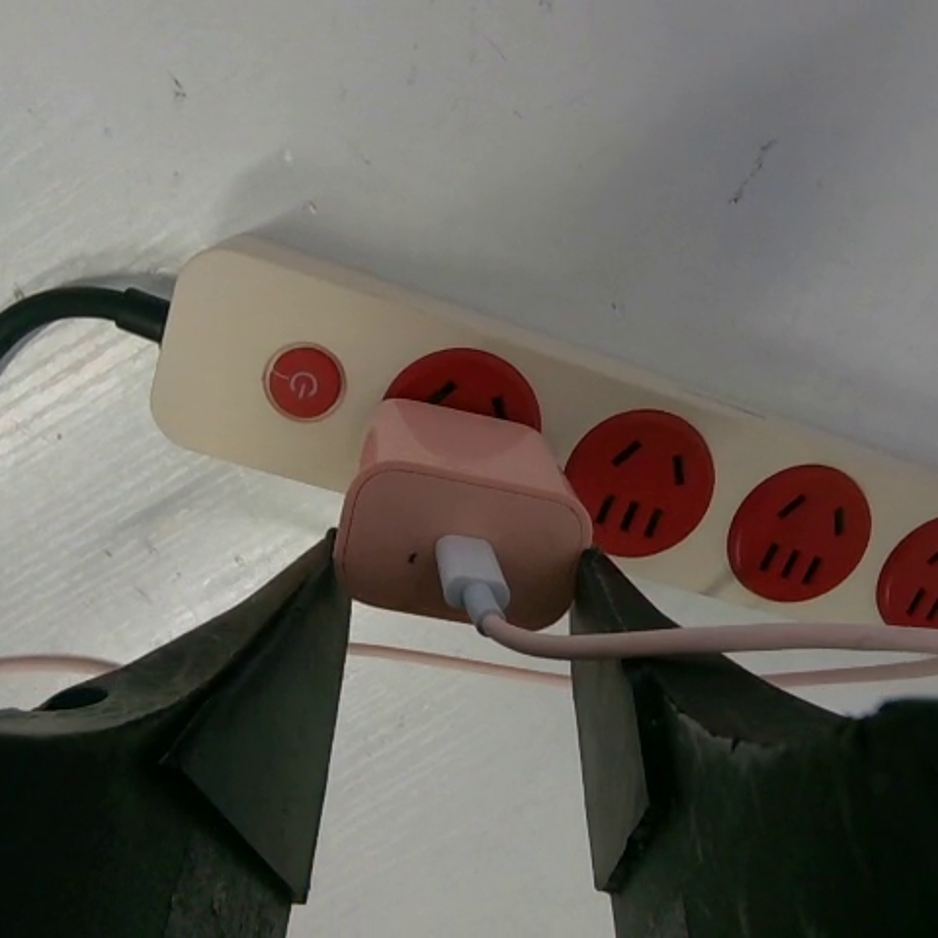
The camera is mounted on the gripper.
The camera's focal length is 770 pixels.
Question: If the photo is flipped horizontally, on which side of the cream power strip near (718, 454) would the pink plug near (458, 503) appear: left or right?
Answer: Right.

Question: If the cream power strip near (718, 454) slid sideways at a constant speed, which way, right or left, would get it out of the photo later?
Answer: Left.

